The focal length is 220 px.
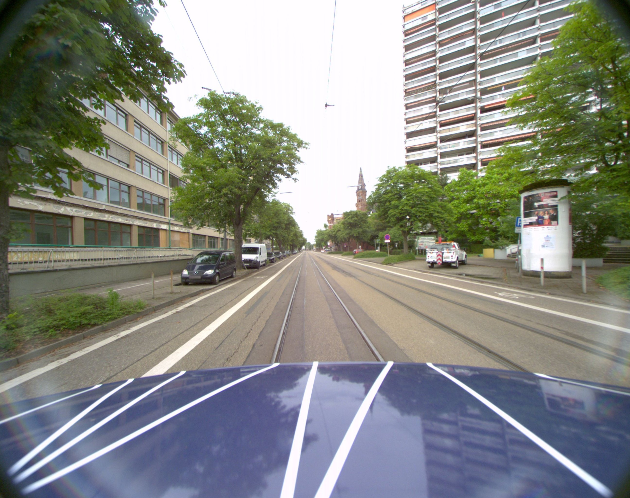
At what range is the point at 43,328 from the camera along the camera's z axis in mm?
4287

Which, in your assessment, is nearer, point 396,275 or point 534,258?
point 534,258

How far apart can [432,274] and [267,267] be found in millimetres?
15433

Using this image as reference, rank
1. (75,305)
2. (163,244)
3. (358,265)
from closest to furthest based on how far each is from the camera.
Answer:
1. (75,305)
2. (358,265)
3. (163,244)

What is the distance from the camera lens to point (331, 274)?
49.4 feet

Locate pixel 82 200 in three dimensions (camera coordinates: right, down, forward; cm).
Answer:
(-1927, -419, 1826)

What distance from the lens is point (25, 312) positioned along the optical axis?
183 inches

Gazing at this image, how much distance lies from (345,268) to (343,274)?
15.2 feet

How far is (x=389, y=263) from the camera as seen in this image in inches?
858

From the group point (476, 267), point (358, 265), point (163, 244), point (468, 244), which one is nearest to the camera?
point (476, 267)

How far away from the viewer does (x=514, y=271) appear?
13181mm

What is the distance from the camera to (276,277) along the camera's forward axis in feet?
45.5

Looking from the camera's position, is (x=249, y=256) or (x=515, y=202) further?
(x=249, y=256)

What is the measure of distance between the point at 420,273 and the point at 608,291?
8.04 m

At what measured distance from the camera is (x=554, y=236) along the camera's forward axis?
9.29 m

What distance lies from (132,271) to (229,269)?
488 cm

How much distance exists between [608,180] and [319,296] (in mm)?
11541

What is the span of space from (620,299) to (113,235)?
3529cm

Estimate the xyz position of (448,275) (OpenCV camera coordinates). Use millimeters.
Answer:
(7736, 1422, 12975)

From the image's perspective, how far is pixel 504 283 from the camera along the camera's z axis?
32.6 feet

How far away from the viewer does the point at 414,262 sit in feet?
75.6

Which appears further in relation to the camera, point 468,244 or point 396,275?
point 468,244

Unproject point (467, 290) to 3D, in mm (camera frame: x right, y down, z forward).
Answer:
(5834, 1514, 8530)
